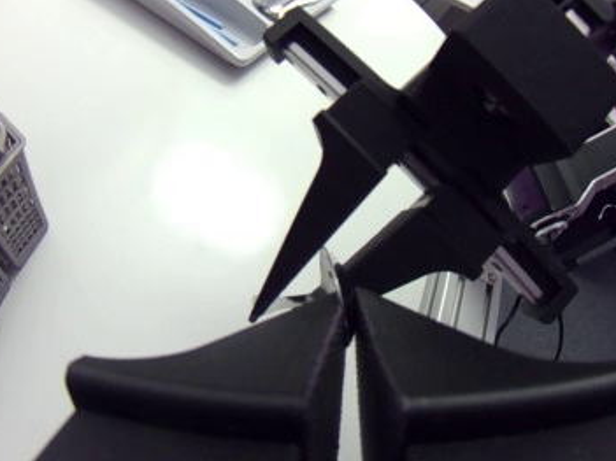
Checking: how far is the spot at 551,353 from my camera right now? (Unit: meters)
1.428 m
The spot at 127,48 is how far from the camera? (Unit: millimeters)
395 mm
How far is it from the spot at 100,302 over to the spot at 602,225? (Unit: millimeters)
1876 mm
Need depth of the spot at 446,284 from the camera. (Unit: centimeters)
38.5 cm
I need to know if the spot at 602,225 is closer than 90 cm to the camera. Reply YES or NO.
NO
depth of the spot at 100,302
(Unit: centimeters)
28.8 cm
